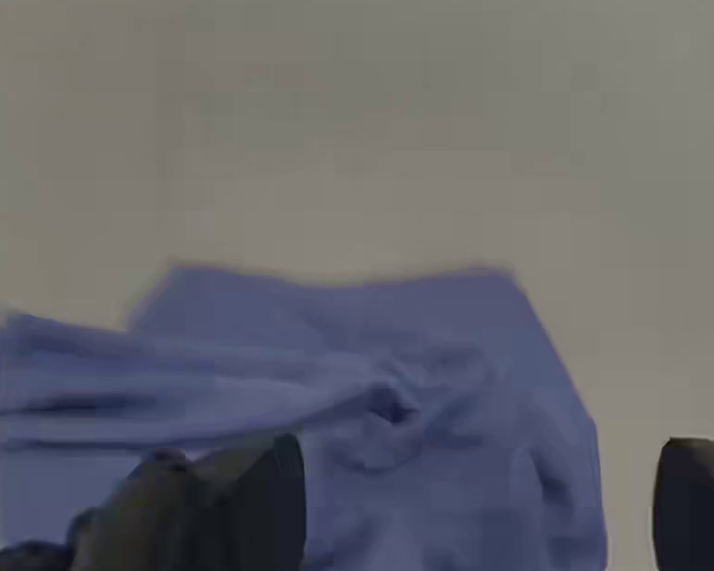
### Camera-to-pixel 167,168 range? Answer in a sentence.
Pixel 167,168 is at a depth of 0.249 m.

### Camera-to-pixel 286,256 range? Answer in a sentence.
Pixel 286,256 is at a depth of 0.249 m.

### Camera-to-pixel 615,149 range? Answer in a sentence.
Pixel 615,149 is at a depth of 0.319 m.

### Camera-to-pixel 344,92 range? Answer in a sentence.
Pixel 344,92 is at a depth of 0.286 m.

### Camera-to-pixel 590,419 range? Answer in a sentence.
Pixel 590,419 is at a depth of 0.250 m.

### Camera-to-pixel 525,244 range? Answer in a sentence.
Pixel 525,244 is at a depth of 0.279 m.

